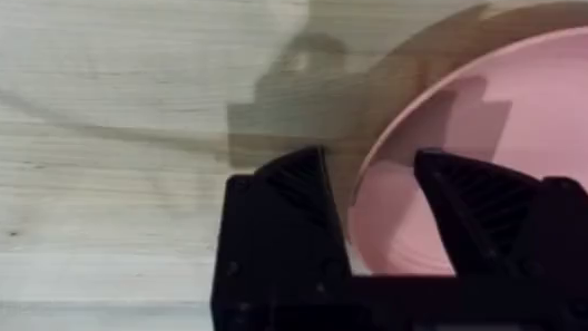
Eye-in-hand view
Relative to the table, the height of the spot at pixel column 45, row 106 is 0.0in.
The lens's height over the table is 6.9in.
